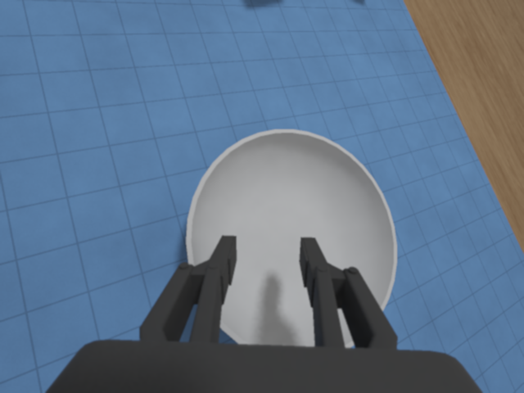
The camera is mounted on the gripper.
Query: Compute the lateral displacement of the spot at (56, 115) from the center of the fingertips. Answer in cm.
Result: 15.8 centimeters left, roughly.
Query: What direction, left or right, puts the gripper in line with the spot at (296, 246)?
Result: right
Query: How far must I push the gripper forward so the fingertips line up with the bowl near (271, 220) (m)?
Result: The bowl near (271, 220) is 0.052 meters ahead.
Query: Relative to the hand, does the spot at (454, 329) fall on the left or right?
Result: Hmm, right.
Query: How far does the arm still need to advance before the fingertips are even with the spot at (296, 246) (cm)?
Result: Still 4.7 centimeters.
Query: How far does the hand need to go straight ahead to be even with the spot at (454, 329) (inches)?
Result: Estimated 2.2 inches.
